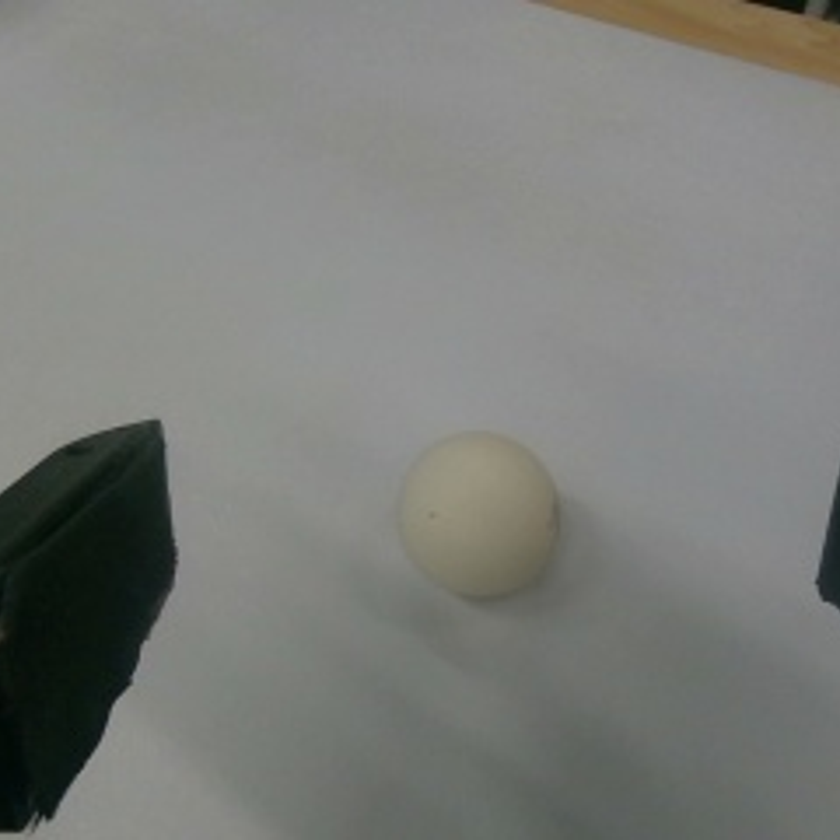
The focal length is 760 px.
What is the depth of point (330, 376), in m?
0.25
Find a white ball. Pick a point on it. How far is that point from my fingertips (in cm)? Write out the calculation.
Where the fingertips would meet: pixel (479, 463), depth ≈ 11.2 cm
White ball: pixel (477, 502), depth ≈ 17.5 cm
Ahead = object depth − fingertip depth = 17.5 − 11.2 = 6.3 cm
Right of the fingertips ≈ 0.5 cm
Down from the fingertips ≈ 1.3 cm
Straight-line distance = √(ahead² + right² + down²) = √(6.3² + 0.5² + 1.3²) = 6.5 cm
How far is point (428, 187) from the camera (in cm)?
30.3
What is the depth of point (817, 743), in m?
0.17
